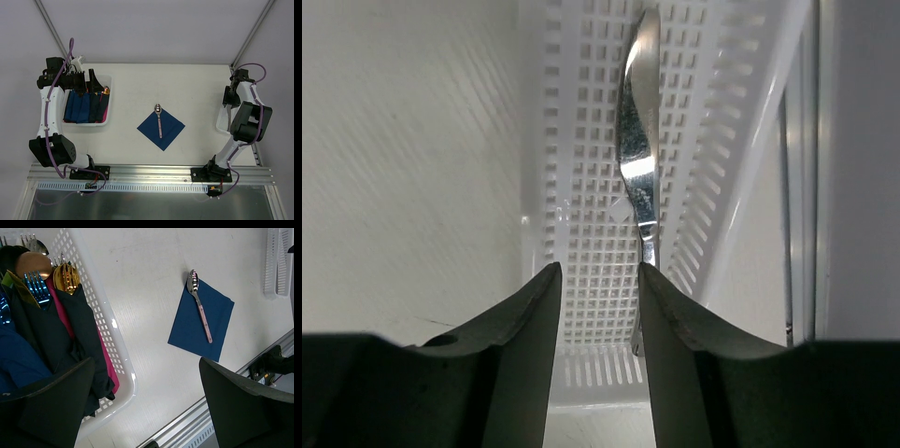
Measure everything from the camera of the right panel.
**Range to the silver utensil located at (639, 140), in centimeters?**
18.2 centimeters

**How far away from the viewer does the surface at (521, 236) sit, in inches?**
8.3 inches

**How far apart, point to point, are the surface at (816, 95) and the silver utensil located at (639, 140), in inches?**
4.1 inches

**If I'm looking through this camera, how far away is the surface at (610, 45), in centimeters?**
16.4 centimeters

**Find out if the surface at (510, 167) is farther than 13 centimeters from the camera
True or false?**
True

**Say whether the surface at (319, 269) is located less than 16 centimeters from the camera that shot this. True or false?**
False

